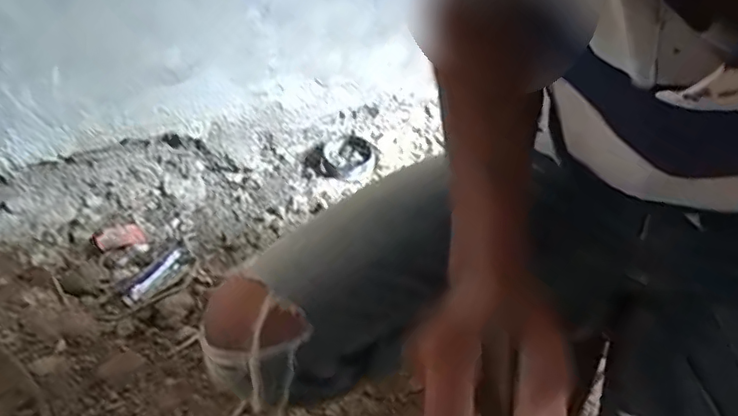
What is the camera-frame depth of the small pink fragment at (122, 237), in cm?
83.0
